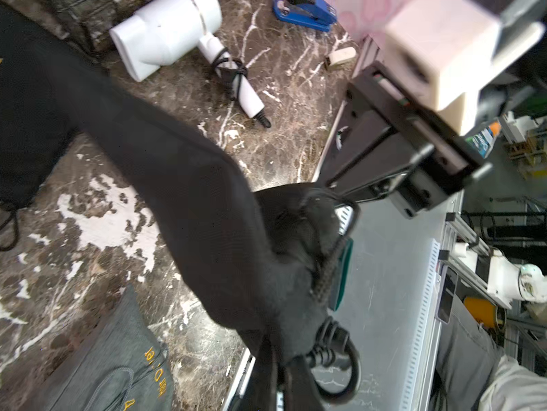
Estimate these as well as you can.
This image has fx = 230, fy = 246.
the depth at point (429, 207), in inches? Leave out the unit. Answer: 6.5
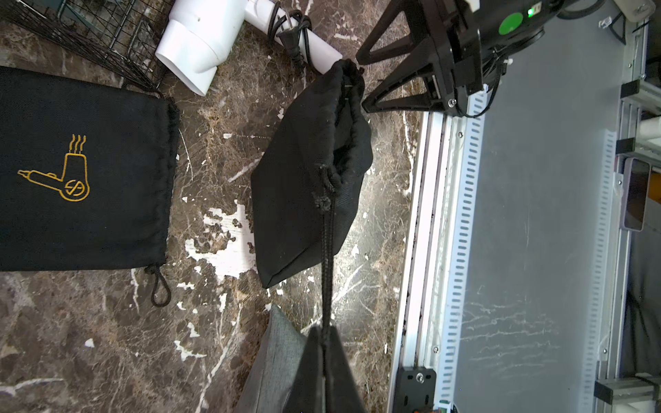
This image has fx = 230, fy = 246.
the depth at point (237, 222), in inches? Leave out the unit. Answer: 12.5
